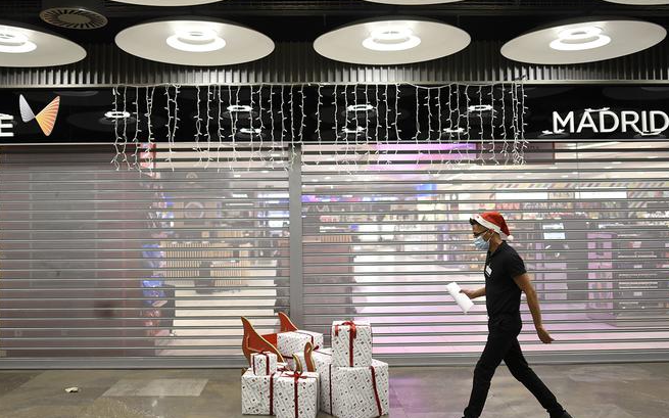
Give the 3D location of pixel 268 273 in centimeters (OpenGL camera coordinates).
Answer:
(-75, -72, -706)

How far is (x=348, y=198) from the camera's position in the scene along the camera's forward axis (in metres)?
7.13

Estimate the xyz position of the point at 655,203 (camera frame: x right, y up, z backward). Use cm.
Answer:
(365, 6, -730)

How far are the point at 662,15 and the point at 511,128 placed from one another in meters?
1.82

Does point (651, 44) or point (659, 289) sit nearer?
point (651, 44)

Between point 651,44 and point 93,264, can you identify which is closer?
point 651,44

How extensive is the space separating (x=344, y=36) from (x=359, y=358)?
2504 millimetres

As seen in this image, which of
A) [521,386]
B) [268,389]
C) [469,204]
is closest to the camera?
[268,389]

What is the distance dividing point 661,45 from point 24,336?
25.5ft

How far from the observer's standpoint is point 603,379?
6353 millimetres

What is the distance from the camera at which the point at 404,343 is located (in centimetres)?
706

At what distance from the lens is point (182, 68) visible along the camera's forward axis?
683 centimetres

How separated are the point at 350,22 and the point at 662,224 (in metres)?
4.75

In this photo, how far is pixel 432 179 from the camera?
7.19 metres

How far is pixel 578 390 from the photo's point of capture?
5.92 m

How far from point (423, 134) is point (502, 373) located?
2.69m

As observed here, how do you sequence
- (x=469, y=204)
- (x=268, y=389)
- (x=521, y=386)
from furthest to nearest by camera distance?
1. (x=469, y=204)
2. (x=521, y=386)
3. (x=268, y=389)

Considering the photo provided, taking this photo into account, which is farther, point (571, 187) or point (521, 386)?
point (571, 187)

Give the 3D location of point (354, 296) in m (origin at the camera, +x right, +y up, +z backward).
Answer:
(0.23, -0.98, -7.06)

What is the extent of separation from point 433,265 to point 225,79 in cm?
311

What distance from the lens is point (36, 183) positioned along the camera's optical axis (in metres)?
7.03

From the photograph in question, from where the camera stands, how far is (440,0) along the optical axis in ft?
13.3

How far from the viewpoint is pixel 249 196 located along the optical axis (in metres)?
7.08
